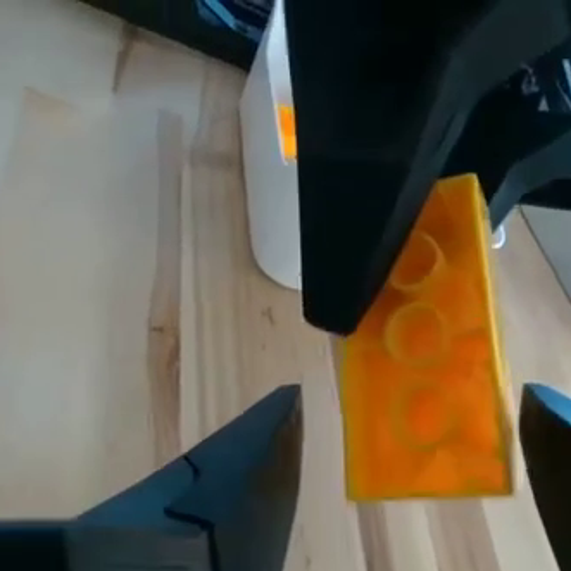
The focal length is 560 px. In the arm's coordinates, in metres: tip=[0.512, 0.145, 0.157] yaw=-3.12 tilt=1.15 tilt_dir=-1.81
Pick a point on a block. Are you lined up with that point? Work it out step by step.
Block: pixel (426, 345)
Going straight down, the gripper lands at: (418, 407)
Error right in the image ≈ -0.006 m
Error up in the image ≈ 0.005 m
Image right, in the arm's axes = (cos(yaw), sin(yaw)) = (cos(-3.12), sin(-3.12)) = (-1.000, -0.022)
Image up, in the arm's axes = (-sin(yaw), cos(yaw)) = (0.022, -1.000)
Move = error right × image right + error up × image up = -0.006 × (-1.000, -0.022) + 0.005 × (0.022, -1.000) = (0.006, -0.005) m
Target = tip + move = (0.512, 0.145) + (0.006, -0.005) = (0.518, 0.140) m
Distance to move = √(0.006² + (-0.005)²) = 0.008 m
Lined up (within 0.02 m)? 0.008 < 0.02, so yes
